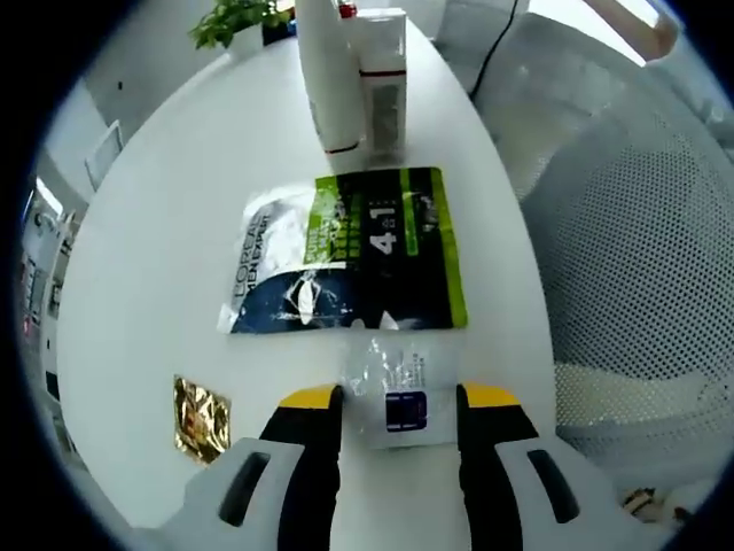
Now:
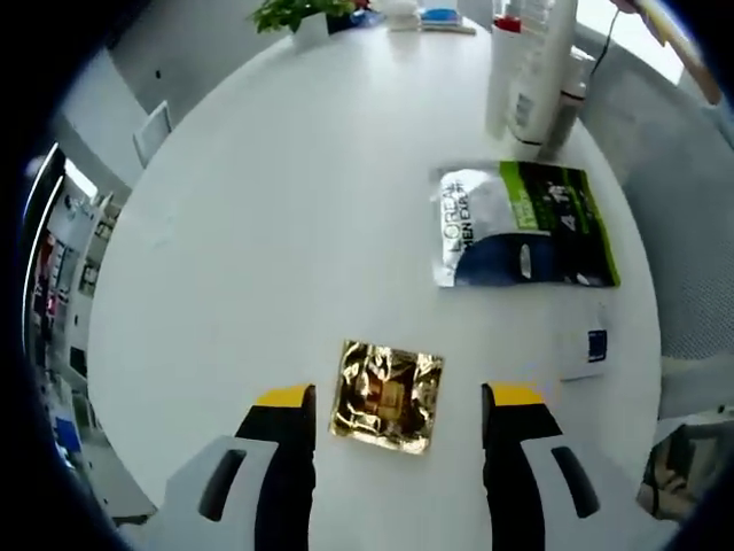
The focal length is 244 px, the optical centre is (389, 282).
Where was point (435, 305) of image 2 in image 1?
[222, 350]
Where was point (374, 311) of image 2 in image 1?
[188, 352]
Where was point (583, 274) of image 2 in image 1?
[393, 315]
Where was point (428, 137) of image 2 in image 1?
[261, 164]
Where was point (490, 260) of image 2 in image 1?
[269, 304]
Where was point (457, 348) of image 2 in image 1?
[237, 392]
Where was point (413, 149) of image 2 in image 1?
[242, 183]
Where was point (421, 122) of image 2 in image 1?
[264, 147]
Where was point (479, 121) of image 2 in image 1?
hidden
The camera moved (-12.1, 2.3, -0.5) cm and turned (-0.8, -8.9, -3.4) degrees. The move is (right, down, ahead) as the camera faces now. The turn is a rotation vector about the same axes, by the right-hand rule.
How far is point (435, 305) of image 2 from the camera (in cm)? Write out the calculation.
Match in image 1: (222, 350)
Lens distortion: too large to triangulate
Estimated depth ≈ 15.1 cm
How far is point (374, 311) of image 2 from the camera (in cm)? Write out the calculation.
Match in image 1: (188, 352)
Lens distortion: too large to triangulate
Estimated depth ≈ 15.6 cm
